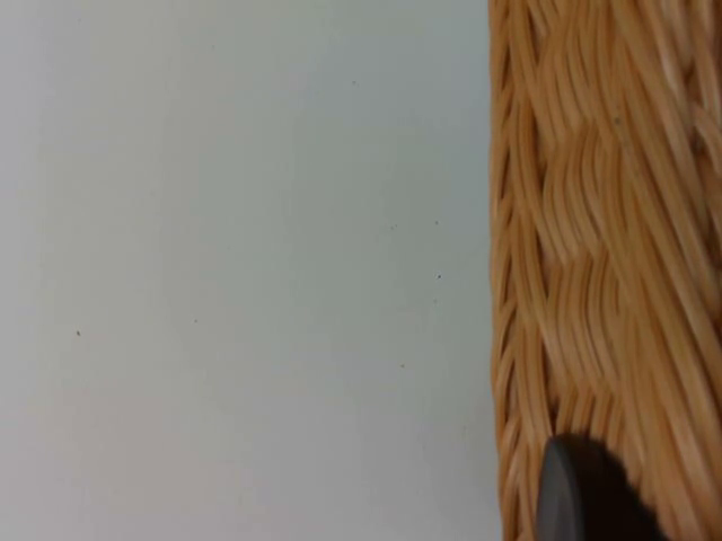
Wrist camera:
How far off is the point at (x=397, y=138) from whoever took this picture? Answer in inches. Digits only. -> 10.4
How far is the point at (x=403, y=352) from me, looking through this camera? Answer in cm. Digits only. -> 26.3
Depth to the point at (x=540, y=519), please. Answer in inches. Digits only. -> 4.7
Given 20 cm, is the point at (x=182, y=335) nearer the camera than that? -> No.
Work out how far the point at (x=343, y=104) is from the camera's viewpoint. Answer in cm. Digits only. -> 26.0
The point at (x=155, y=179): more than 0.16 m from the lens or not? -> Yes.
